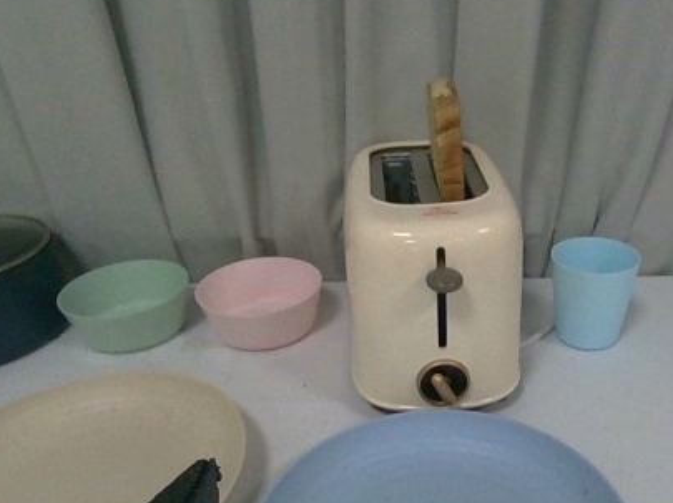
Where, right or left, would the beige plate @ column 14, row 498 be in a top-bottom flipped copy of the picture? Left.
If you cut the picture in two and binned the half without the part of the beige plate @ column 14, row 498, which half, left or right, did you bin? Right.
